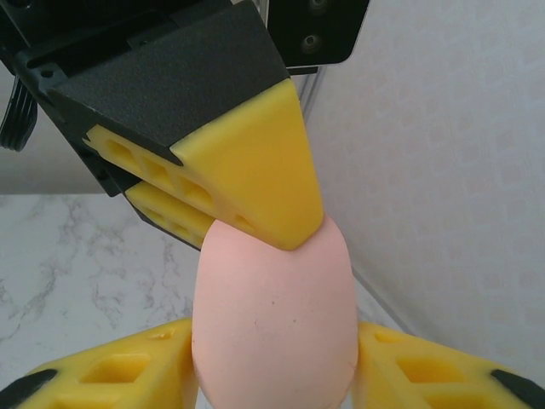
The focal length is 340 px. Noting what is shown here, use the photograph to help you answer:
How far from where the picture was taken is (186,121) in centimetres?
7.2

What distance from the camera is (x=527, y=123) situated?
43.9 centimetres

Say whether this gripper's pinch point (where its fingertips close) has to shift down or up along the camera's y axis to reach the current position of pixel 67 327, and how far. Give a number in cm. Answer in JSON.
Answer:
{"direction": "down", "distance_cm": 10.9}

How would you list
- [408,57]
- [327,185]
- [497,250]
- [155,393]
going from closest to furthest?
1. [155,393]
2. [497,250]
3. [408,57]
4. [327,185]

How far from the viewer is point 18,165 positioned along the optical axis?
593mm

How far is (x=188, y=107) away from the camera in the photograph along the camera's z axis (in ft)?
0.24

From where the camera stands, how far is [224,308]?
0.252ft

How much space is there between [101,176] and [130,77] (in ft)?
0.23

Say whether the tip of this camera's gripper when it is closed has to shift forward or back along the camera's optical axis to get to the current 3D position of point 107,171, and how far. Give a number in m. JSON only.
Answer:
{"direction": "forward", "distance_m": 0.033}

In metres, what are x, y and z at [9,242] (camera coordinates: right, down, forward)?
(-0.377, 0.051, 0.477)

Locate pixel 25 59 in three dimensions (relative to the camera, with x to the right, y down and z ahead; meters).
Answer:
(-0.063, -0.038, 0.085)

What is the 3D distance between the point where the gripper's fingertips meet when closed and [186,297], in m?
0.43

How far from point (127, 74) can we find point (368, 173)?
0.63 meters

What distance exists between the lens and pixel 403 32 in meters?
0.59

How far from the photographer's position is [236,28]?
0.08 metres

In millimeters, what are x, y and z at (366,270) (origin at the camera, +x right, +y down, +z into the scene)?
(192, 129, 685)

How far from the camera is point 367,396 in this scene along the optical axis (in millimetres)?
77

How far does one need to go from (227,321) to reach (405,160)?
584 mm

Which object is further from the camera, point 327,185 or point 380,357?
point 327,185

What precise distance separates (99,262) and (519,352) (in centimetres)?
61.2

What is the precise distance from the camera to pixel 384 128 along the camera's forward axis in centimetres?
63.1

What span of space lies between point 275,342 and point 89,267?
19.30 inches

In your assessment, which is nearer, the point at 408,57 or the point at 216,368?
the point at 216,368

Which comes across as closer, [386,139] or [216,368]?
[216,368]

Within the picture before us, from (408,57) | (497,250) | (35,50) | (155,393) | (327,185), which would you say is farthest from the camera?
(327,185)

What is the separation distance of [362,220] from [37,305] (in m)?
0.56

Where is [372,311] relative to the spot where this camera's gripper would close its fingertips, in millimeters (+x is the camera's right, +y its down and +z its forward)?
(176, 149, 499)
